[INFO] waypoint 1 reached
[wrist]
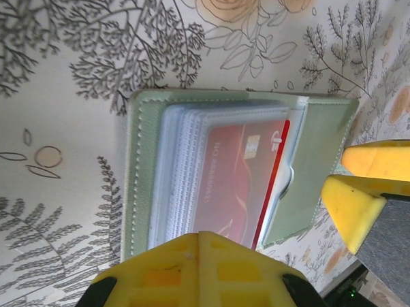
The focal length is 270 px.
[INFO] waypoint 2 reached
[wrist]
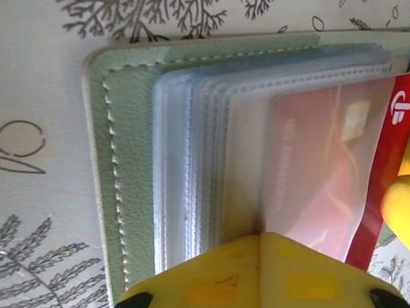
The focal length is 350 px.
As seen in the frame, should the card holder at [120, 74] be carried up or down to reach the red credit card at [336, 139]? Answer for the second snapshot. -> down
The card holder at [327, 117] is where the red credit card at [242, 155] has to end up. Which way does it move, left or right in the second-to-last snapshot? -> right
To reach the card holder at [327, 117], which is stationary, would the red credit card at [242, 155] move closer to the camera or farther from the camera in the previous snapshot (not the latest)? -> farther
